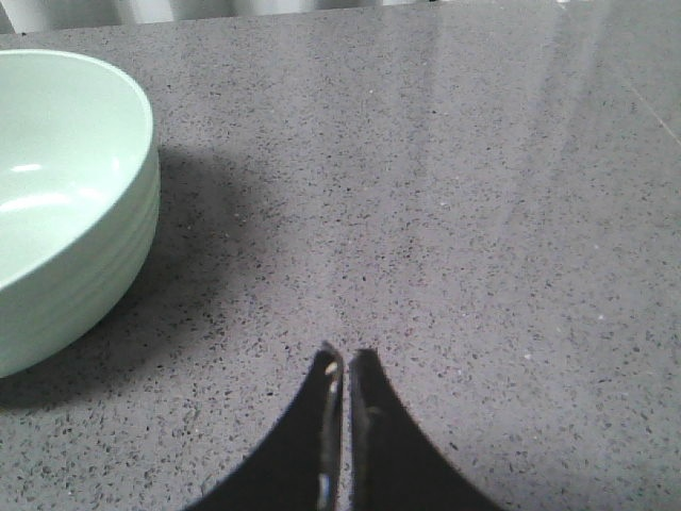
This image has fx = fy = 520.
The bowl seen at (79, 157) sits two hundred eighty-four millimetres from the gripper's fingertips.
